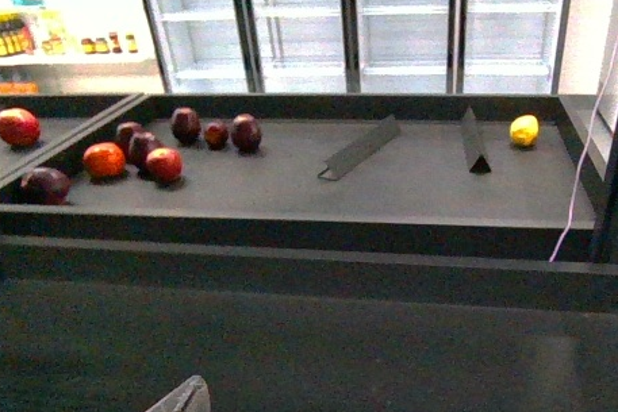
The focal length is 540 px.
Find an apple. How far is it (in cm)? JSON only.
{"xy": [16, 124], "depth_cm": 138.0}
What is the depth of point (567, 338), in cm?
74.5
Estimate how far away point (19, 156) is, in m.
1.39
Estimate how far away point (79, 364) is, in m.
0.71
